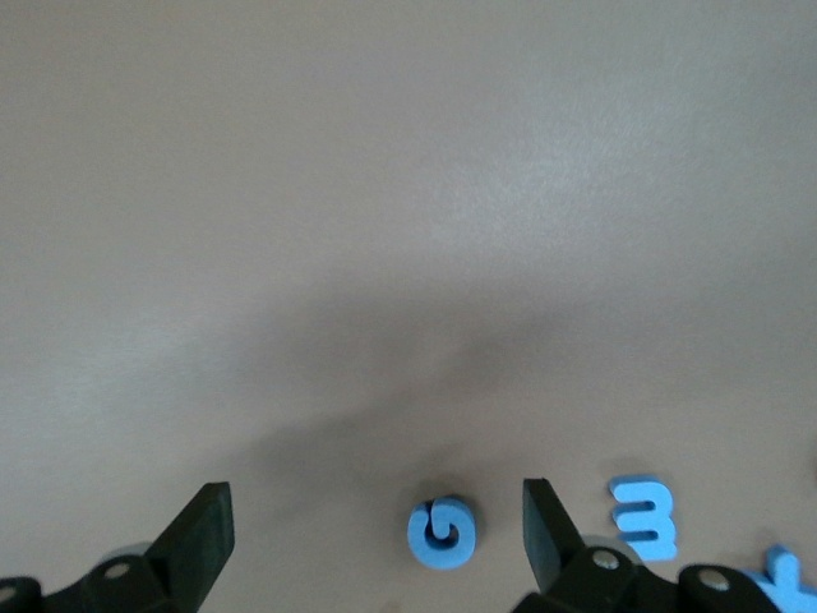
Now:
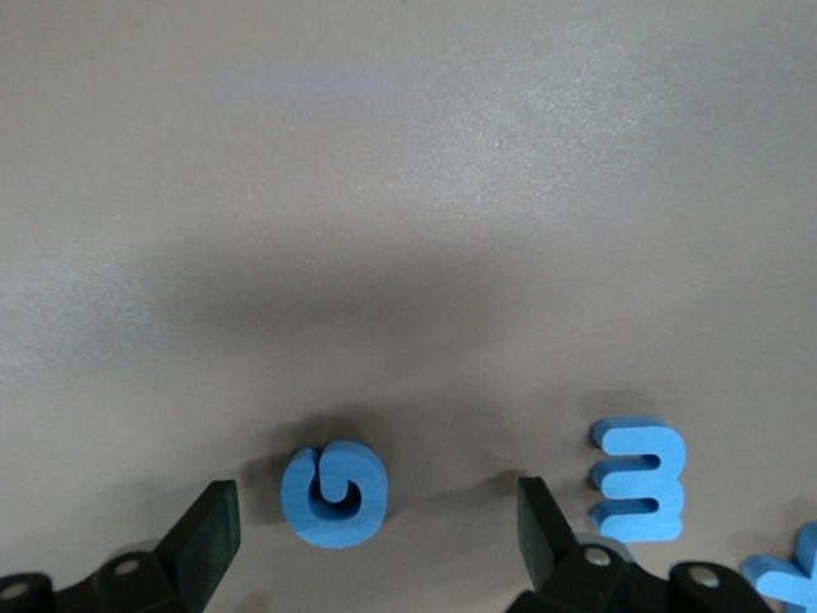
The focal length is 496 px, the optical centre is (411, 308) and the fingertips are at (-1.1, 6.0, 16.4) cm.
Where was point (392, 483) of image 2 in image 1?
[479, 524]
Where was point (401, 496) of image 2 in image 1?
[486, 532]
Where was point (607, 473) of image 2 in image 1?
[620, 514]
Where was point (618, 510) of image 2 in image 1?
[629, 538]
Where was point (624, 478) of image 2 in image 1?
[632, 517]
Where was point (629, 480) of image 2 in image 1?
[636, 518]
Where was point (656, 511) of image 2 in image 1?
[657, 539]
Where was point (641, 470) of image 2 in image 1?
[643, 511]
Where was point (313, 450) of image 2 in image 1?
[425, 504]
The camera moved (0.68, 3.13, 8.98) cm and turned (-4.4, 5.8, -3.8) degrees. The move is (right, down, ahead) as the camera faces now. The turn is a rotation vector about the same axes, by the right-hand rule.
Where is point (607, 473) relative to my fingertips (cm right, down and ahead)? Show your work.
In image 1: (620, 514)
Lens distortion: small
Corrected for the turn = (620, 514) rotated by (4.4, -5.8, 3.8) degrees = (546, 475)
Shift in x = 546 − 607 = -61 px
Pixels from centre = 546 − 411 = 135 px
Depth = (focal length × move right − pixels from centre × move ahead) ÷ shift = (496 × 0.68 − 135 × 8.98) ÷ (-61) = (337.28 − 1212.3) ÷ (-61) = -875.02 ÷ (-61) = 14.3 cm
Right of the camera = (x − centre x) × depth ÷ focal length = (607 − 411) × 14.3 ÷ 496 = 5.7 cm
Down from the camera = (y − centre y) × depth ÷ focal length = (473 − 308) × 14.3 ÷ 496 = 4.8 cm
Offset = (right, down, depth) − fingertips = (5.7, 4.8, 14.3) − (-1.1, 6.0, 16.4) = (6.8, -1.2, -2.1) cm
Is that point where the fingertips would close? no
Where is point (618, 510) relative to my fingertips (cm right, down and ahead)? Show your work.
In image 1: (629, 538)
Lens distortion: small
Corrected for the turn = (629, 538) rotated by (4.4, -5.8, 3.8) degrees = (552, 497)
Shift in x = 552 − 618 = -66 px
Pixels from centre = 552 − 411 = 141 px
Depth = (focal length × move right − pixels from centre × move ahead) ÷ shift = (496 × 0.68 − 141 × 8.98) ÷ (-66) = (337.28 − 1266.18) ÷ (-66) = -928.9 ÷ (-66) = 14.1 cm
Right of the camera = (x − centre x) × depth ÷ focal length = (618 − 411) × 14.1 ÷ 496 = 5.9 cm
Down from the camera = (y − centre y) × depth ÷ focal length = (510 − 308) × 14.1 ÷ 496 = 5.7 cm
Offset = (right, down, depth) − fingertips = (5.9, 5.7, 14.1) − (-1.1, 6.0, 16.4) = (7.0, -0.3, -2.3) cm
Is that point where the fingertips would close? no
